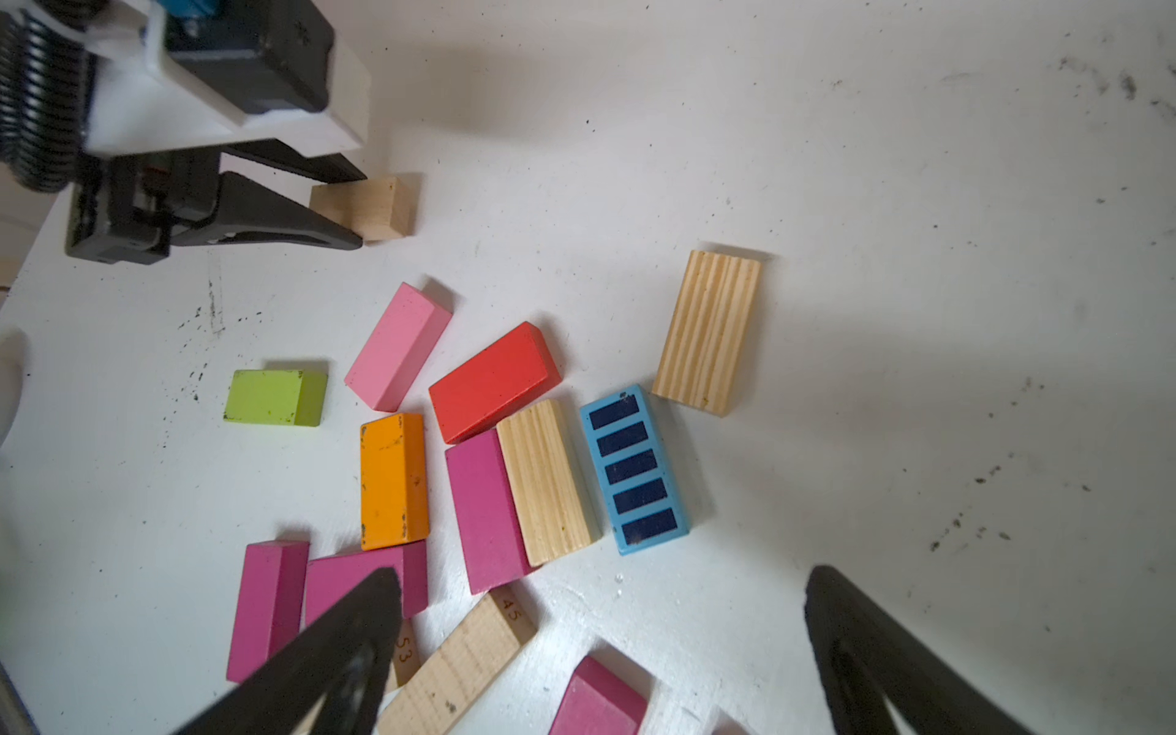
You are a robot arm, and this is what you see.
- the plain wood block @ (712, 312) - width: 29 mm
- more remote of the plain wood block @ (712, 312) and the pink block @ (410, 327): the pink block
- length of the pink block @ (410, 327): 61 mm
